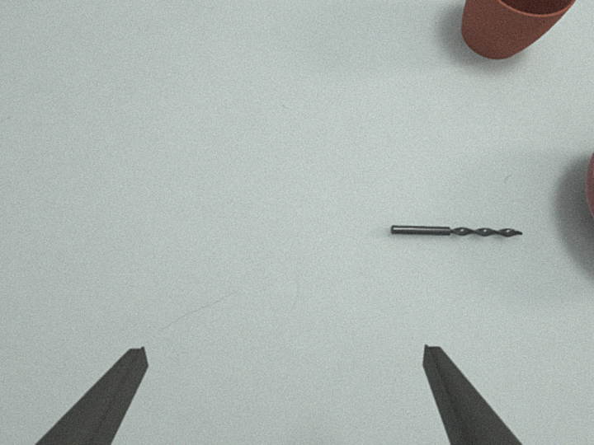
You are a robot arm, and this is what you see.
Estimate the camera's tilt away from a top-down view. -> Roughly 18 degrees.
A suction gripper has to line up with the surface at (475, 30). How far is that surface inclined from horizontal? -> Roughly 78 degrees.
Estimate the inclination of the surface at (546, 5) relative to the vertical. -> Roughly 9 degrees.
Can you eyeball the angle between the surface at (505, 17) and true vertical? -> Roughly 2 degrees.
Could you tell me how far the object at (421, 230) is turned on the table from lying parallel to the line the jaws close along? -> Roughly 1 degree.
